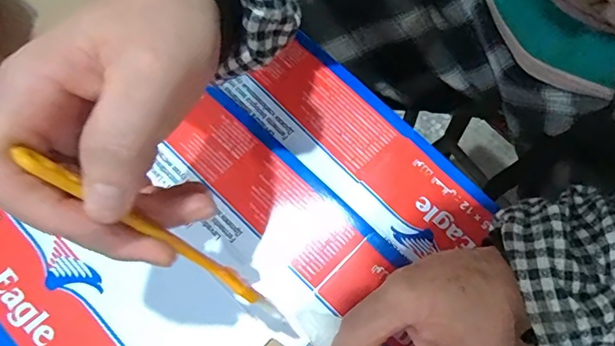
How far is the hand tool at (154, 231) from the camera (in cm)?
19.2
